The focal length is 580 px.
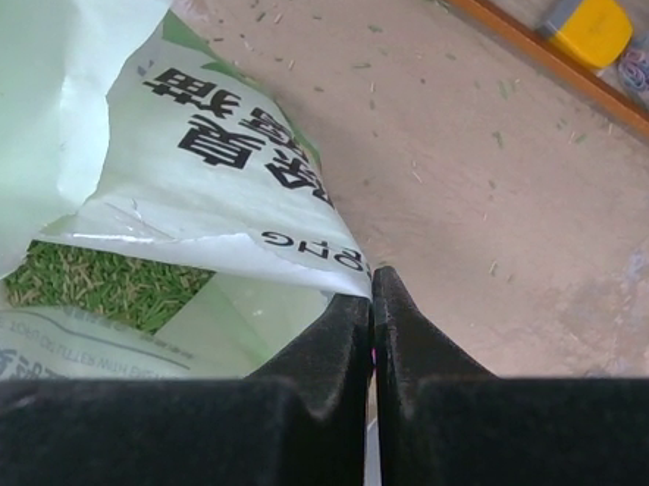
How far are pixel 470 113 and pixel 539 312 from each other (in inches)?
5.58

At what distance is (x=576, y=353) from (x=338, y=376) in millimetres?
356

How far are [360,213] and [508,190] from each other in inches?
3.97

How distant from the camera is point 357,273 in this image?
0.130m

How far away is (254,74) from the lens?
14.19 inches

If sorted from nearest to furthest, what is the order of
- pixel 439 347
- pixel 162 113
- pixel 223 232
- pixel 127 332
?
pixel 439 347, pixel 223 232, pixel 162 113, pixel 127 332

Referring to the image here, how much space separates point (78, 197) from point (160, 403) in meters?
0.110

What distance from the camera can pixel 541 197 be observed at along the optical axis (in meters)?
0.377

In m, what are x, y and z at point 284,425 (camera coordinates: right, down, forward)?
(-0.002, 0.011, 0.036)

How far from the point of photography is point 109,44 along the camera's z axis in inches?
5.85

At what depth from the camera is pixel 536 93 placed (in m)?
0.370

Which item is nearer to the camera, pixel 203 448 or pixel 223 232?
pixel 203 448

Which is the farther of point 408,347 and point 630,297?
point 630,297

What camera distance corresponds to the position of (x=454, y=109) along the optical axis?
36.9cm

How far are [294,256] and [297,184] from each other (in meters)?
0.038

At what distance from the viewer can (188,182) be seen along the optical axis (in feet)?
0.479

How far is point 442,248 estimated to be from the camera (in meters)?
0.376

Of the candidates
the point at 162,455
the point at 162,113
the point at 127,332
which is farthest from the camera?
the point at 127,332

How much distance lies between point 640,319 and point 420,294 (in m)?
0.160

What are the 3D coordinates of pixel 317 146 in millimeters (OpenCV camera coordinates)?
(-4, -62, 366)

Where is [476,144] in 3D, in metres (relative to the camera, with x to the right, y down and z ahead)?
(0.100, -0.065, 0.371)

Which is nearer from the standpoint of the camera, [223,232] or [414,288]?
[223,232]

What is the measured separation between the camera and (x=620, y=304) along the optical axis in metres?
0.386
